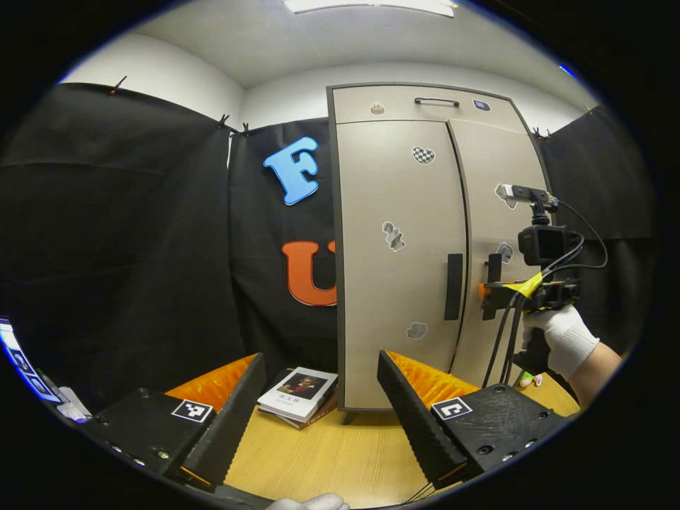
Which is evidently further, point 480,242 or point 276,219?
point 276,219

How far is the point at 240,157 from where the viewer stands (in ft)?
2.960

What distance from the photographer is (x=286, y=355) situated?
951 mm

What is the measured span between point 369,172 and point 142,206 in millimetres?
679

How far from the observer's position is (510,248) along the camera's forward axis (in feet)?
1.271

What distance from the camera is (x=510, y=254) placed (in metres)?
0.388

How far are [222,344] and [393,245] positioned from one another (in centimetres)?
80.7

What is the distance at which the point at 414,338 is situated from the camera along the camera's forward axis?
1.386ft

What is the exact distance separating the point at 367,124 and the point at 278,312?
858mm

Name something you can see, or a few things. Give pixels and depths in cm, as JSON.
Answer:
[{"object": "grey double-door shoe cabinet", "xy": [399, 212], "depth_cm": 40.9}, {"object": "black handle", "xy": [436, 102], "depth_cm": 37.8}]

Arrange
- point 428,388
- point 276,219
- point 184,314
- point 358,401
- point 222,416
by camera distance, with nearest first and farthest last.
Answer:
point 222,416 → point 428,388 → point 358,401 → point 184,314 → point 276,219

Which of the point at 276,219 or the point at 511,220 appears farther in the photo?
the point at 276,219

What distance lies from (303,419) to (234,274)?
0.723 m

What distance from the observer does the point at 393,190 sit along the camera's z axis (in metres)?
0.407

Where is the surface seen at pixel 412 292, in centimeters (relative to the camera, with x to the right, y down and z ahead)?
(14.1, 8.2, 41.6)

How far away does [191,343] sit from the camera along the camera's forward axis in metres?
0.635

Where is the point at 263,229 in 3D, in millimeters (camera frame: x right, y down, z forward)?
(-321, -122, 916)

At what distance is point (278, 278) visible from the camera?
0.921 metres
